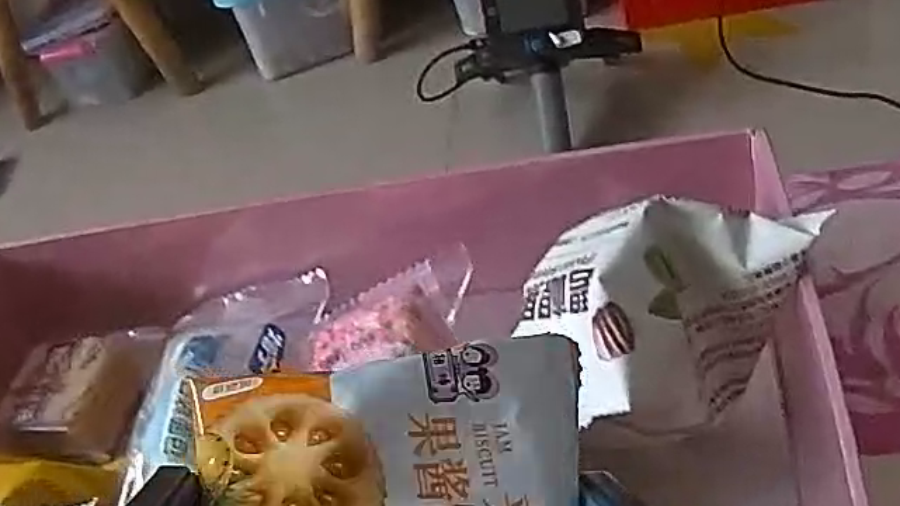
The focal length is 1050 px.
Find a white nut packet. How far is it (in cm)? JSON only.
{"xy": [671, 293], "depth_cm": 21.9}
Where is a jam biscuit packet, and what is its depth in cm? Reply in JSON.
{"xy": [360, 489], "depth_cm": 13.1}
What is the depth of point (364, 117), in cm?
106.9
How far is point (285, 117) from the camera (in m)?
1.112
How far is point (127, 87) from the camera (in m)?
1.230
